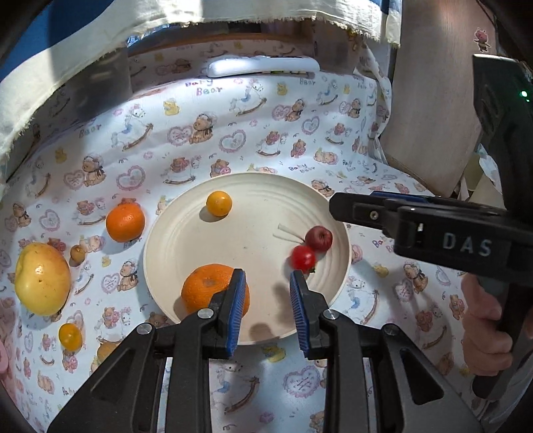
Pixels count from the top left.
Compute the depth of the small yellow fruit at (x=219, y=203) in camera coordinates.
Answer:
roughly 21.4 centimeters
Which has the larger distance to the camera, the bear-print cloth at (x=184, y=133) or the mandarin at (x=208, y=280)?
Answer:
the bear-print cloth
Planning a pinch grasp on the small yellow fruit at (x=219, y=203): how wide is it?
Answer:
roughly 2.8 centimeters
